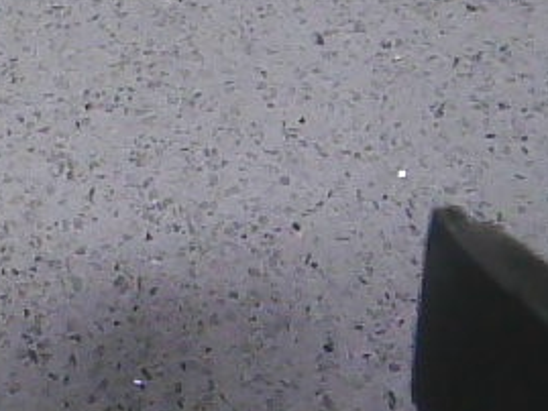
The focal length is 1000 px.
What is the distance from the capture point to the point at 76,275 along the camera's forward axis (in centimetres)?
26.5

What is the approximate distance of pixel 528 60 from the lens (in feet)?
1.016

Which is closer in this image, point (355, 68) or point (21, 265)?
point (21, 265)

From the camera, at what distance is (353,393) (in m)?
0.267

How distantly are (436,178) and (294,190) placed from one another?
0.041 m

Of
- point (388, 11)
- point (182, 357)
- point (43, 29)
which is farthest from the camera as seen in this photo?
point (388, 11)

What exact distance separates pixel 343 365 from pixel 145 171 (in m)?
0.072

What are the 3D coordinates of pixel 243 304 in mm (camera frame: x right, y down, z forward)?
(-8, 26, 270)

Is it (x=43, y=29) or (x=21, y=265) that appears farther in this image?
(x=43, y=29)

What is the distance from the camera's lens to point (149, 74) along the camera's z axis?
0.945ft

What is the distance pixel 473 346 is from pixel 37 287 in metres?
0.174

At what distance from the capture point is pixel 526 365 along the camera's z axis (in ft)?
0.322

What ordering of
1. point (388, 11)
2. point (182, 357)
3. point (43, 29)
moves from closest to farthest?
point (182, 357) → point (43, 29) → point (388, 11)

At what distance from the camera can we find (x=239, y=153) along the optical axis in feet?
0.932

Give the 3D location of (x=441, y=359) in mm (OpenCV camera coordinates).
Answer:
(18, 16, 116)

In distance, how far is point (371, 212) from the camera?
285mm

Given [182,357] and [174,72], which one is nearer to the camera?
[182,357]

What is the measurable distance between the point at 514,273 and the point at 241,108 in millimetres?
191

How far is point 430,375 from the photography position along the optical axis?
12.0 centimetres

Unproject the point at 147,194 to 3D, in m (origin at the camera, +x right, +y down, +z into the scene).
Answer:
(-0.034, -0.003, 0.275)

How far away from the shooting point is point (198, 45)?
0.293 metres

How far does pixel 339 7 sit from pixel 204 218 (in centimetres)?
8.1
